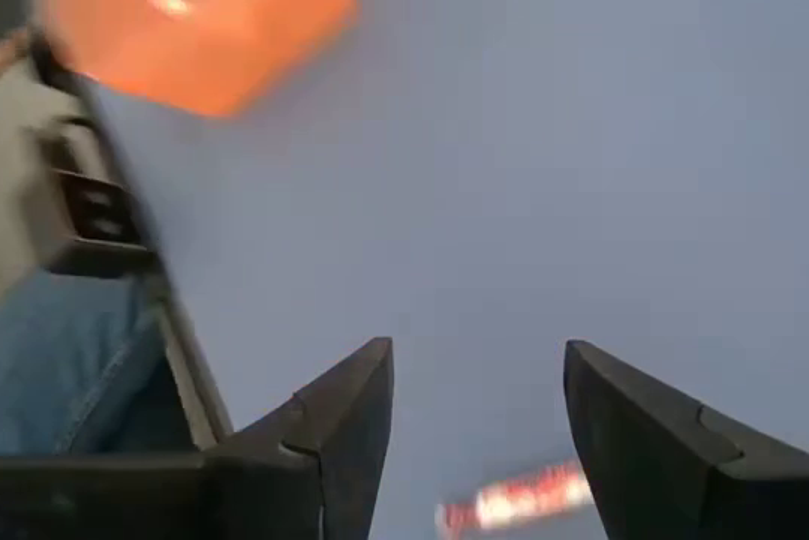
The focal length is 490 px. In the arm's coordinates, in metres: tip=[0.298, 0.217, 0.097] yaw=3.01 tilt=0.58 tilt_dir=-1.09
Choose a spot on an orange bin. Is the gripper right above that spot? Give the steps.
Orange bin: pixel (189, 53)
Spot straight below the gripper: (546, 340)
Error right in the picture ≈ -0.141 m
Error up in the picture ≈ 0.123 m
Picture right, in the arm's axes = (cos(yaw), sin(yaw)) = (cos(3.01), sin(3.01)) = (-0.991, 0.131)
Picture up, in the arm's axes = (-sin(yaw), cos(yaw)) = (-0.131, -0.991)
Move = error right × picture right + error up × picture up = -0.141 × (-0.991, 0.131) + 0.123 × (-0.131, -0.991) = (0.124, -0.140) m
Goal = tip + move = (0.298, 0.217) + (0.124, -0.140) = (0.422, 0.077) m
Length of the move = √(0.124² + (-0.140)²) = 0.187 m
Lined up (within 0.02 m)? 0.187 ≥ 0.02, so no
